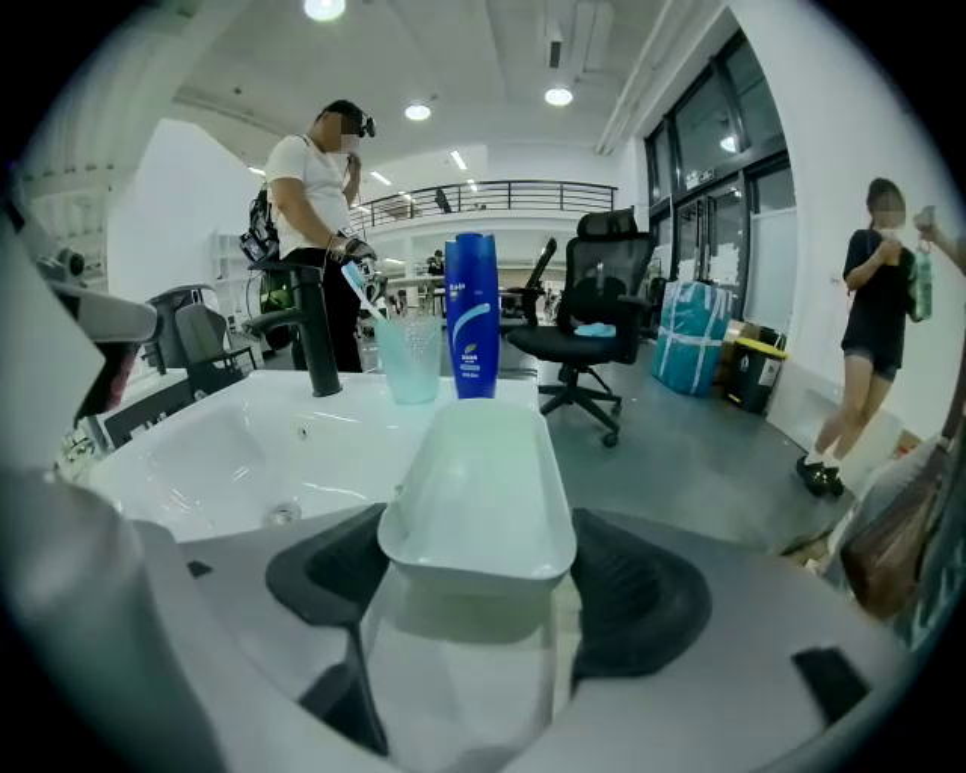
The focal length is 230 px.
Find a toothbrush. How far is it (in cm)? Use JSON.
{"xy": [355, 278], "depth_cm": 22.3}
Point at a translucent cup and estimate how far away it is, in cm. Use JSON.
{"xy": [408, 361], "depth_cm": 23.4}
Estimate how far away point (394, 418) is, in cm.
24.5
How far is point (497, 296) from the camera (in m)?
0.21
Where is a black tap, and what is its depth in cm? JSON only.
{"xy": [316, 340], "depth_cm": 26.2}
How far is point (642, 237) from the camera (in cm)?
85.7
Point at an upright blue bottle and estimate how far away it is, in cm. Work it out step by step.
Pixel: (473, 317)
Edges: (448, 316), (499, 314)
Size in pixels = √((499 - 448)² + (316 - 314)²) = 51 px
Real size ≈ 5.1 cm
Depth = focal length × real size / size in pixels = 230 × 5.1 / 51 = 23.0 cm
